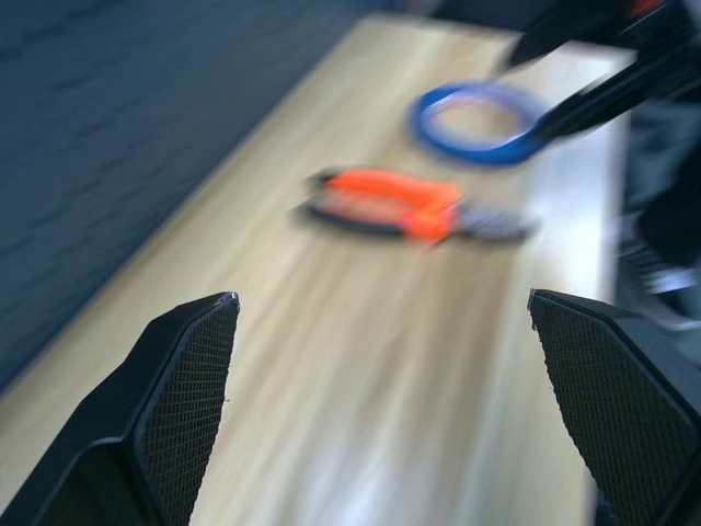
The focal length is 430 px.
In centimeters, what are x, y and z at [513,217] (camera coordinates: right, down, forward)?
(11.4, -3.3, 30.1)

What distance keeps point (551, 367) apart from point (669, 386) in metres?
0.035

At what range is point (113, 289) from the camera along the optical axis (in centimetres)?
26.7

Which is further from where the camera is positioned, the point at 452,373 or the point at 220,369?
the point at 452,373

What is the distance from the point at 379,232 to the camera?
0.292 m

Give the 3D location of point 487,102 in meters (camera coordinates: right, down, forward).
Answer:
(0.131, -0.155, 0.409)

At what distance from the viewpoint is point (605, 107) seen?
24.9 centimetres

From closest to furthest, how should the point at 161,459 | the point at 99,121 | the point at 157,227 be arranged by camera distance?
1. the point at 161,459
2. the point at 99,121
3. the point at 157,227

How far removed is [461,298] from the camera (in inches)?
10.34

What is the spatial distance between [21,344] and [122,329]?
48 millimetres

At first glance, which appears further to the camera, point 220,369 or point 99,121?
point 99,121

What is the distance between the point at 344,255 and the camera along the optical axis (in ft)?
0.931

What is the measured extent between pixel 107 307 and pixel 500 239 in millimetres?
253

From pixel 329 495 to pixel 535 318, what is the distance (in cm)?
14.1

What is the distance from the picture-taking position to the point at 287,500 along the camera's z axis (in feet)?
0.641

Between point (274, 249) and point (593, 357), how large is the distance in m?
0.231

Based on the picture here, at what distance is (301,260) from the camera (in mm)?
281

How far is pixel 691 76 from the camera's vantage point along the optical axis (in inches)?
8.96

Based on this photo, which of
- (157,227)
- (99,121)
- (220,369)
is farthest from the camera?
(157,227)

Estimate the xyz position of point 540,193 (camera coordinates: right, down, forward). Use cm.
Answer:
(14.3, -5.4, 32.3)

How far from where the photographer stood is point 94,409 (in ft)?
0.201

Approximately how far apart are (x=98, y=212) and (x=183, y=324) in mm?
211

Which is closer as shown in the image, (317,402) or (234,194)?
(317,402)
